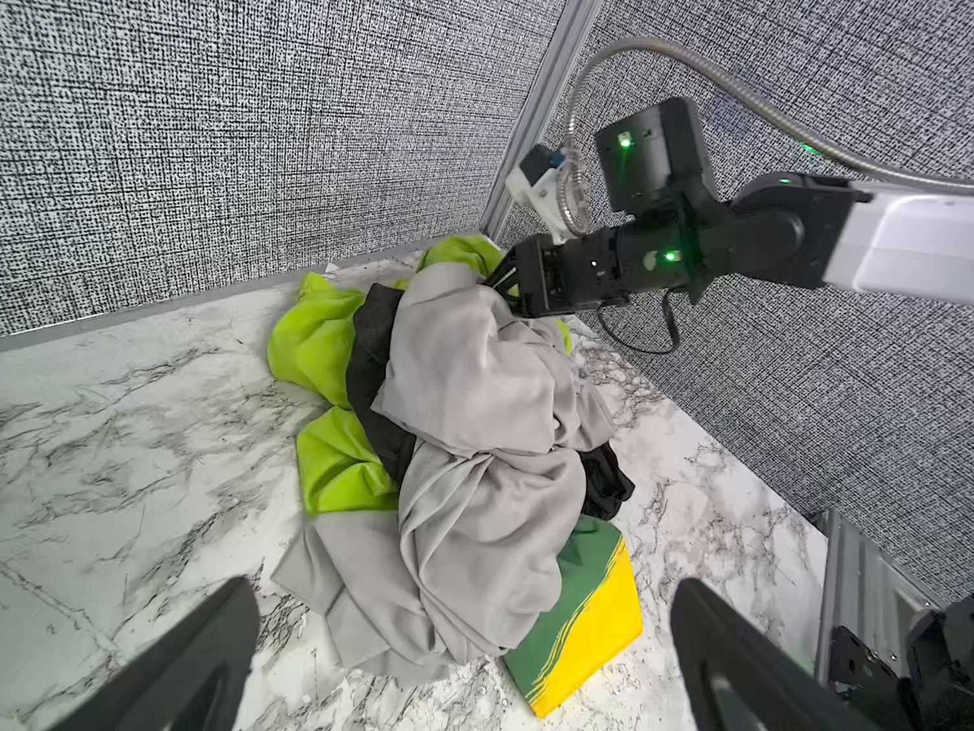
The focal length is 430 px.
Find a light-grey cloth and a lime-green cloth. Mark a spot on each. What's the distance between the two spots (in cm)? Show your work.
Light-grey cloth: at (430, 584), depth ≈ 33.3 cm
Lime-green cloth: at (344, 479), depth ≈ 38.3 cm
Offset across the image ≈ 10.0 cm
Depth offset = 38.3 − 33.3 = 5.0 cm
Straight-line distance = √(offset across the image² + depth offset²) = √(10.0² + 5.0²) = 11.2 cm
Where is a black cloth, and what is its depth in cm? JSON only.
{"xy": [391, 442], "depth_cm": 39.1}
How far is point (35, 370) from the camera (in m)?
0.371
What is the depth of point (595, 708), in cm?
35.6
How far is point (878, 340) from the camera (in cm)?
55.7
